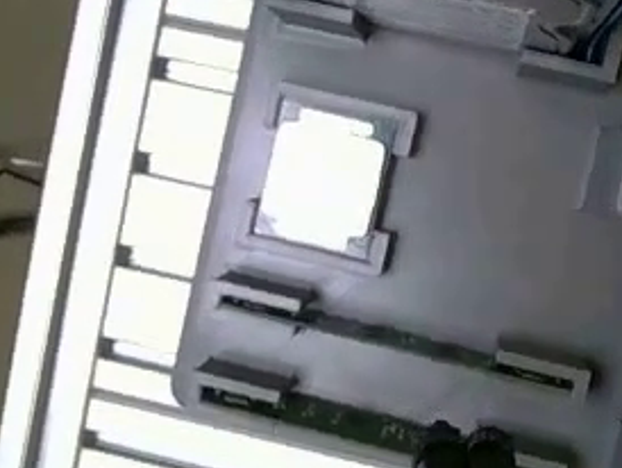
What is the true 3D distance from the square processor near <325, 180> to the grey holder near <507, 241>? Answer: about 7.3 cm
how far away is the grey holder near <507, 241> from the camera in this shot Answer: about 33.7 cm
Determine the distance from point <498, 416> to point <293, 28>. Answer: about 17.0 cm
